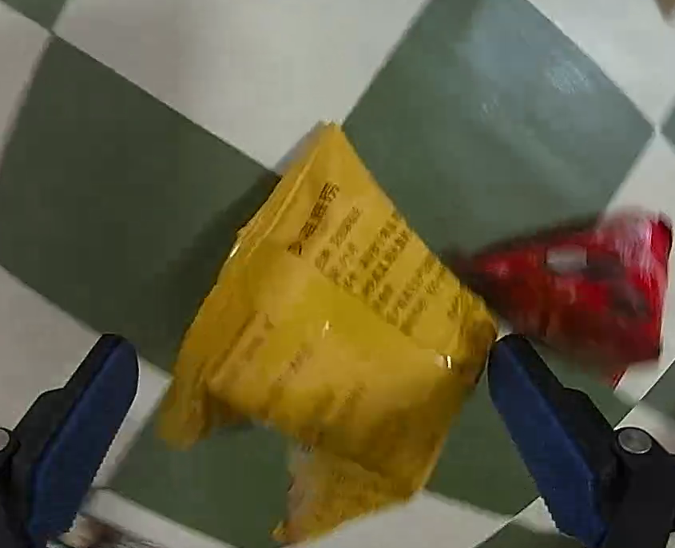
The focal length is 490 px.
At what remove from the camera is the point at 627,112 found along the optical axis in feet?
0.36

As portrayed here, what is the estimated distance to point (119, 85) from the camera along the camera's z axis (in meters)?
0.10

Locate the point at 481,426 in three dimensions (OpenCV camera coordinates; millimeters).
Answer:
(49, 53, 157)

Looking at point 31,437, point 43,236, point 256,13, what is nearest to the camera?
point 31,437

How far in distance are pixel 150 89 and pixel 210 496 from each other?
0.14 meters

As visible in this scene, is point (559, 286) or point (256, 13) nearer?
point (256, 13)

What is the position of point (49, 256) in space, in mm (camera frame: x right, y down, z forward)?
(-81, -3, 122)

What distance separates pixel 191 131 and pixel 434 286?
67 mm

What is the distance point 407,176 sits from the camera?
11.6 centimetres

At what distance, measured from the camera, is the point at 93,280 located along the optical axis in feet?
0.41

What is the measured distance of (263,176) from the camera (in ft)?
0.38

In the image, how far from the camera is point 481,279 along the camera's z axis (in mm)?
127

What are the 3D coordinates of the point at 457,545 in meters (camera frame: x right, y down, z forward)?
(0.054, 0.123, 0.192)

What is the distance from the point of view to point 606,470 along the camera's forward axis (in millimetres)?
70

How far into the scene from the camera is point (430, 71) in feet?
0.34

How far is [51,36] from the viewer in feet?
0.31

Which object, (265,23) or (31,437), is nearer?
(31,437)

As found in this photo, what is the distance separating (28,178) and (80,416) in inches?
2.73

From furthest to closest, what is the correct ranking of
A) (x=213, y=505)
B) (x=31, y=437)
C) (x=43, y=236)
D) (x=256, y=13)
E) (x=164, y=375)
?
(x=213, y=505) → (x=164, y=375) → (x=43, y=236) → (x=256, y=13) → (x=31, y=437)

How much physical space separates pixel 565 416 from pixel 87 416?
3.62 inches

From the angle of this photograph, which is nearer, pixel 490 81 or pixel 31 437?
pixel 31 437

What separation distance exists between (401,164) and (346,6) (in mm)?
39

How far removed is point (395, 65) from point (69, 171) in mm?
87
